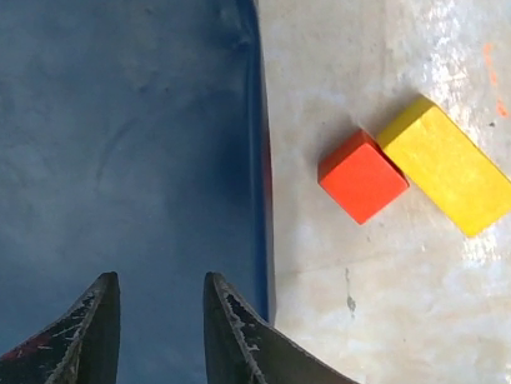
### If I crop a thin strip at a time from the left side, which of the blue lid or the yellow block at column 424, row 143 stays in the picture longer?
the yellow block

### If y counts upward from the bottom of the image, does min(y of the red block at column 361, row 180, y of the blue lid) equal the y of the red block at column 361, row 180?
yes

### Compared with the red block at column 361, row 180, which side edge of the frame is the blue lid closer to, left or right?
left

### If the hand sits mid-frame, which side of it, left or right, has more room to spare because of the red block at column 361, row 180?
left

